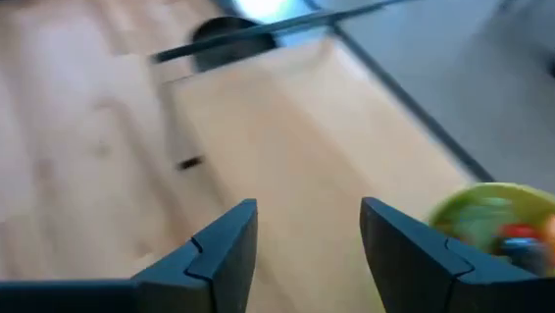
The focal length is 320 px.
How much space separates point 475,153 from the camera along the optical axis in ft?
5.32

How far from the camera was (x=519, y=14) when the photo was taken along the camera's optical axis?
2.39 m

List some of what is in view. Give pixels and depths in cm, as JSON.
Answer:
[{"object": "lime-green bowl", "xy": [534, 202], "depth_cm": 19.3}]

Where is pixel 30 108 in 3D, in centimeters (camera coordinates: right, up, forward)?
(-33.3, 6.5, 43.8)

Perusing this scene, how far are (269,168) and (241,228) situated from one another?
0.589 feet

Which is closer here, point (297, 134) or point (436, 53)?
point (297, 134)

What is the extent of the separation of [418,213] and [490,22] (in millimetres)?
2706

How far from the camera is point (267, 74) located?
12.58 inches

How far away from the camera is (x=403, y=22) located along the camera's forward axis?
2.17m

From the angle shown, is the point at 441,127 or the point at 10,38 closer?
the point at 10,38

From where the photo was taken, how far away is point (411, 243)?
7.1 cm

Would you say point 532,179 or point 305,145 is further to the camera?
point 532,179

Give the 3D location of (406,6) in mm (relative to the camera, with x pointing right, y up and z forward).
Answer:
(931, 1081, 2278)

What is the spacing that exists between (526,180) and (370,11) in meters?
1.42

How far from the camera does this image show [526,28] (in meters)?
2.30

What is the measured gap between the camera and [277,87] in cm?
31.1

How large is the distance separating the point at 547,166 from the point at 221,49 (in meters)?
1.93

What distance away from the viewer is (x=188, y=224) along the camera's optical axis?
1.242 ft
